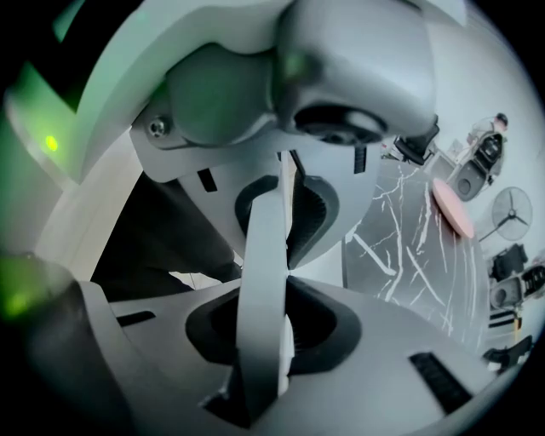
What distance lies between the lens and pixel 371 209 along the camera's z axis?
0.740 feet

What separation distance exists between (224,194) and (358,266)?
0.205 meters

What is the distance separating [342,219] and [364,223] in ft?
0.543

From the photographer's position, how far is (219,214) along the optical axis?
88mm

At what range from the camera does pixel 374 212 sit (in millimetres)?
223

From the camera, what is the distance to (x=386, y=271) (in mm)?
160

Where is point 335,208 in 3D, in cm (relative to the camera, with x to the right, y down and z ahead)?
(4.3, -0.6, 8.5)

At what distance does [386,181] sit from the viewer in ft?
0.911

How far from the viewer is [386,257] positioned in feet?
0.565

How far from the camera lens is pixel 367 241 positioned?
19.0 cm

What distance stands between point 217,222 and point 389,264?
25.8 cm

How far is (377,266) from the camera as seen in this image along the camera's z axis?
165 mm

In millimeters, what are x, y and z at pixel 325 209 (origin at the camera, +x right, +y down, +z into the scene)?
(36, -5, 87)

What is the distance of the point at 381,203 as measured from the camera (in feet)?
0.770

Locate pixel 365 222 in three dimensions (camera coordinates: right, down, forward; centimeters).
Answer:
(17.0, 1.2, 21.0)
